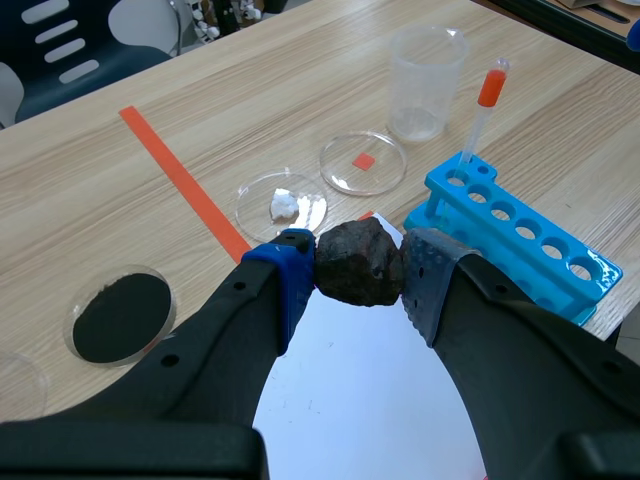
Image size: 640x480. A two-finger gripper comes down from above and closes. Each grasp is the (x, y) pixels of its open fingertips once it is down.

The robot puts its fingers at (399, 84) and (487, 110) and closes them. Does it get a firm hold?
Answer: No

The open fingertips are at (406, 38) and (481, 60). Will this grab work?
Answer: No

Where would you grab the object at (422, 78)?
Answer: [[380, 66], [468, 77]]

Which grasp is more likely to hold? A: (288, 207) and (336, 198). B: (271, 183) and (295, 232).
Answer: B

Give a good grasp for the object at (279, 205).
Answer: [[259, 210], [308, 202]]

